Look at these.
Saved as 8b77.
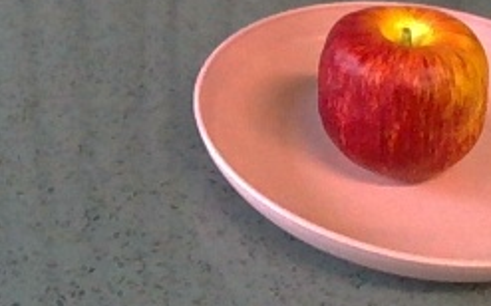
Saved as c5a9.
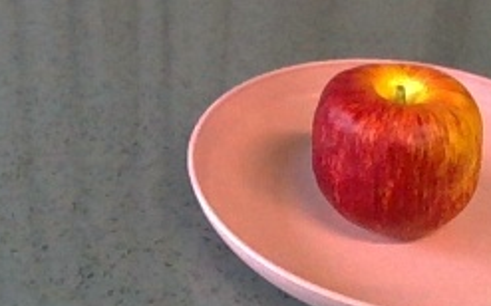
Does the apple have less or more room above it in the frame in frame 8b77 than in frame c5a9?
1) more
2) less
2
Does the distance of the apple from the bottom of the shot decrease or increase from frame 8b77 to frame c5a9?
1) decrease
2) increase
1
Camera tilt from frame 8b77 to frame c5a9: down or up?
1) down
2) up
2
